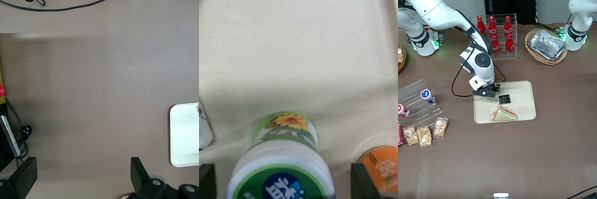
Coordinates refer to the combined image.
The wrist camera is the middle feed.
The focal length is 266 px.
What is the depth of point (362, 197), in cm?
11.4
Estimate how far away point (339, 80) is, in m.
0.202
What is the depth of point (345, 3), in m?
0.194
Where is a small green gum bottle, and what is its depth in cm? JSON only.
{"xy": [279, 189], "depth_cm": 12.1}
